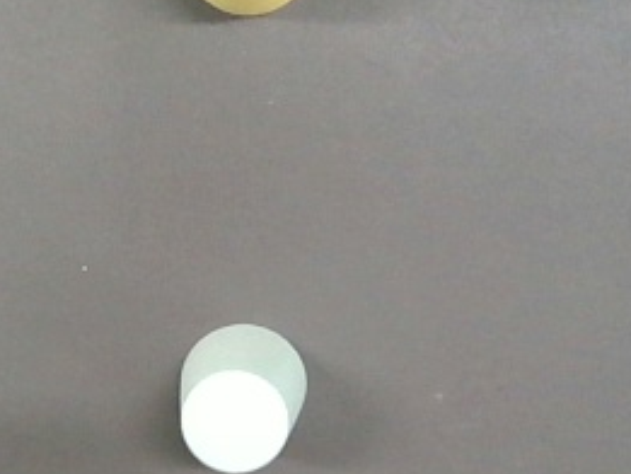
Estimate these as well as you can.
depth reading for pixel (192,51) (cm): 54.6
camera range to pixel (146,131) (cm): 54.9
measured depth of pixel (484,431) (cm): 57.0
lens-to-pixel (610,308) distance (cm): 56.5
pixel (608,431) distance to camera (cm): 57.2
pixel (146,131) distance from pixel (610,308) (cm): 29.4
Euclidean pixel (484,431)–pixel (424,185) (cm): 15.5
